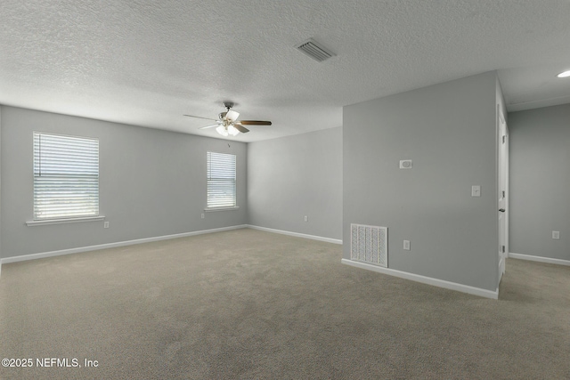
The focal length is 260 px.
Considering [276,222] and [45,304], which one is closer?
[45,304]

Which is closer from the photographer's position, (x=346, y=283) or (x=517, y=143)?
(x=346, y=283)

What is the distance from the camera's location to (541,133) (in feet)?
13.8

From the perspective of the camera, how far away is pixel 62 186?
4.62 meters

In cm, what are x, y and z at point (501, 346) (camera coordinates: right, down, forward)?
(168, 122, 201)

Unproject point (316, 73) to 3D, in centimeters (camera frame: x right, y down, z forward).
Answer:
(36, -133, 294)

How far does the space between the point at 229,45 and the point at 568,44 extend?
305 centimetres

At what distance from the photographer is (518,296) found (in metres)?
2.90

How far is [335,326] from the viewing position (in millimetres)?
2303

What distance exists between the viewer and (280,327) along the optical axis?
228 cm

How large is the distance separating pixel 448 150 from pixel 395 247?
144cm

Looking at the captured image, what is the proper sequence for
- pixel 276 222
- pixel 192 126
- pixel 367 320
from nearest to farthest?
pixel 367 320 → pixel 192 126 → pixel 276 222

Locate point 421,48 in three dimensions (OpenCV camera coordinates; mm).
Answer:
(1263, -1308, 2387)

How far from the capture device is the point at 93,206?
16.3 feet

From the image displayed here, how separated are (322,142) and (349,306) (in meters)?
3.98

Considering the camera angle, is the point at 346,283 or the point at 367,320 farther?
the point at 346,283

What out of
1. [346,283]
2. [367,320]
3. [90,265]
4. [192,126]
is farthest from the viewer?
[192,126]

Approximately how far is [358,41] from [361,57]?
0.31 metres

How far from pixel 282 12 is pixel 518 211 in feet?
16.5

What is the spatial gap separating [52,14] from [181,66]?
1.04m

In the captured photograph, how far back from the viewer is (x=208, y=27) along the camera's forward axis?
2061mm

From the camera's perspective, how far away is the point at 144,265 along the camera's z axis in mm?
4031

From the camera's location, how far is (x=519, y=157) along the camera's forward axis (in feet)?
14.5
